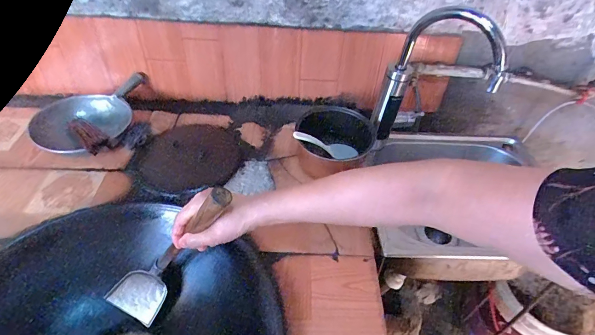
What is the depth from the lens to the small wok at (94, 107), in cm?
83.7
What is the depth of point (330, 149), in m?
0.775
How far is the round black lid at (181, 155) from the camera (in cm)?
80.3
